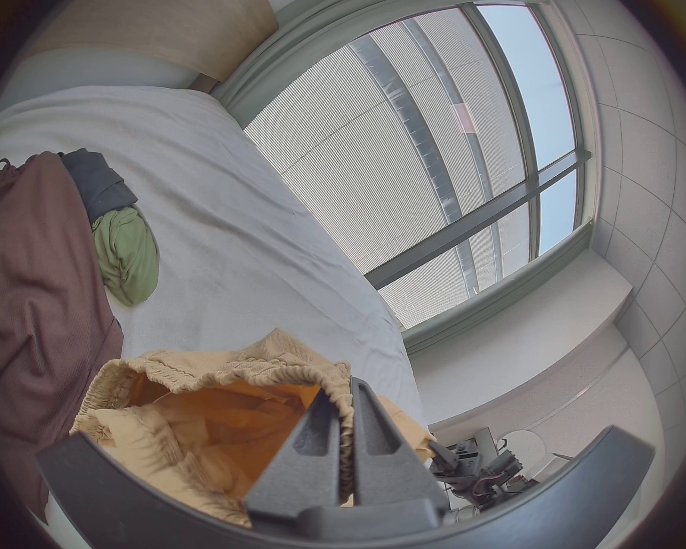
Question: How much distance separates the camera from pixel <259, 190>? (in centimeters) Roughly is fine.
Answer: Roughly 64cm from the viewpoint.

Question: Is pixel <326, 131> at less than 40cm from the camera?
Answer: Nope

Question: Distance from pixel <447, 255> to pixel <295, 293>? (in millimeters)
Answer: Roughly 1335mm in a straight line.

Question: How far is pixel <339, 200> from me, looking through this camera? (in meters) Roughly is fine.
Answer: Somewhere near 1.20m.

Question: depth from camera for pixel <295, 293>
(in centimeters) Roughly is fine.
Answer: Its depth is about 52cm.

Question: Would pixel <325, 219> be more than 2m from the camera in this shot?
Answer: Nope

